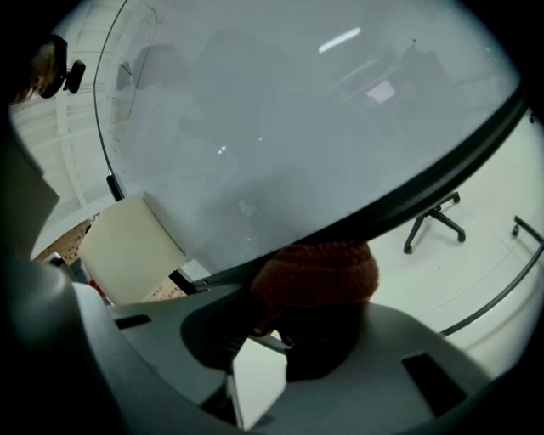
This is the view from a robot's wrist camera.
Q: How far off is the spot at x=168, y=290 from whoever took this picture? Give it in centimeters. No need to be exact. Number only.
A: 149
